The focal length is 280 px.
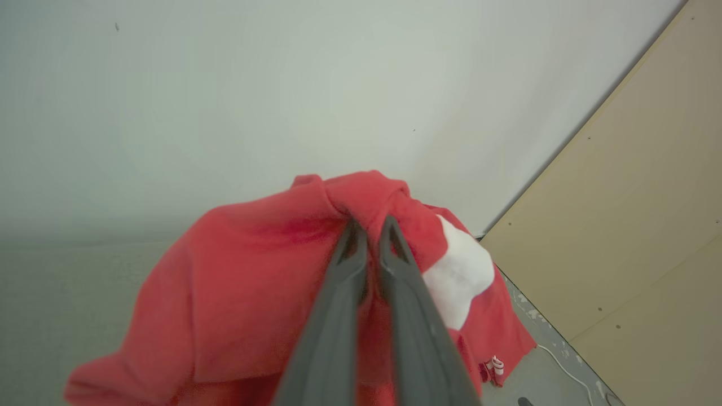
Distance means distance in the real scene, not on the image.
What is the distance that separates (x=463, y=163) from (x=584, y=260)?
1.686 ft

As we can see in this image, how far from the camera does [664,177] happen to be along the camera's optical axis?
2.357 feet

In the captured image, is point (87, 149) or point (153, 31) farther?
point (87, 149)

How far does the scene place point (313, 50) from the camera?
0.450m

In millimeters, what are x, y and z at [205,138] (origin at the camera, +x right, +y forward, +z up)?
(-259, 461, 93)

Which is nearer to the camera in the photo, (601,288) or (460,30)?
(460,30)

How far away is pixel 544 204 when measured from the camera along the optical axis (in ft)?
3.288

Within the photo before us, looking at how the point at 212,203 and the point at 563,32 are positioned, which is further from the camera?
the point at 563,32

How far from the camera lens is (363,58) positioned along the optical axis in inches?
19.65

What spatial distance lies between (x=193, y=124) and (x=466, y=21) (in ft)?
1.784

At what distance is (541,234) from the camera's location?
1.001 metres

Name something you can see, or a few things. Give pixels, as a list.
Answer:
- garment [237,282]

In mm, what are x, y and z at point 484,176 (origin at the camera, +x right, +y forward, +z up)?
(439, 971, 61)

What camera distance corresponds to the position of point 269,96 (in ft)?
1.526

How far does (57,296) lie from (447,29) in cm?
71.0

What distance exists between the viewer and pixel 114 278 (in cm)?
32.4

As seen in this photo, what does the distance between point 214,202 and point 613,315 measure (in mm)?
1135

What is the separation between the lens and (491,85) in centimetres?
69.0
